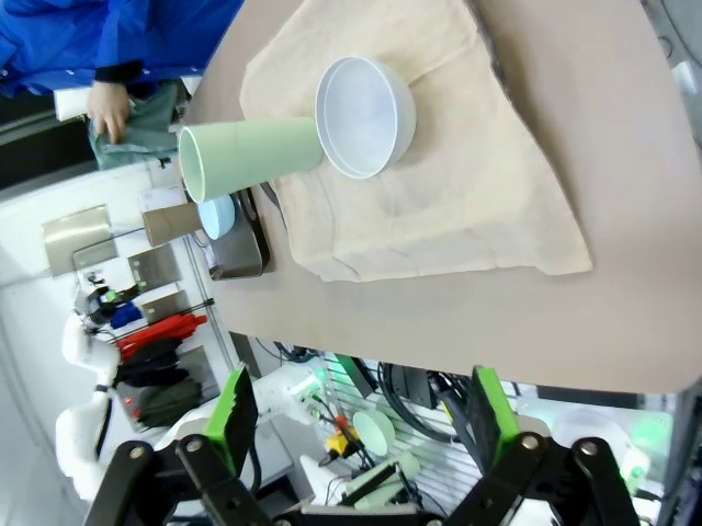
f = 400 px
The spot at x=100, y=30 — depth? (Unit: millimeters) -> 555
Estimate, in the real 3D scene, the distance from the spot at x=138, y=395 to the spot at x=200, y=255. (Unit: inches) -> 67.2
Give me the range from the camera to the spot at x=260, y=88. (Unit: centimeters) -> 51.1
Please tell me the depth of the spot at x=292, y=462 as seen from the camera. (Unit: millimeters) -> 4739
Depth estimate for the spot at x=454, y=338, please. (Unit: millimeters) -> 412
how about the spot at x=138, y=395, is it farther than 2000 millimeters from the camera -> yes
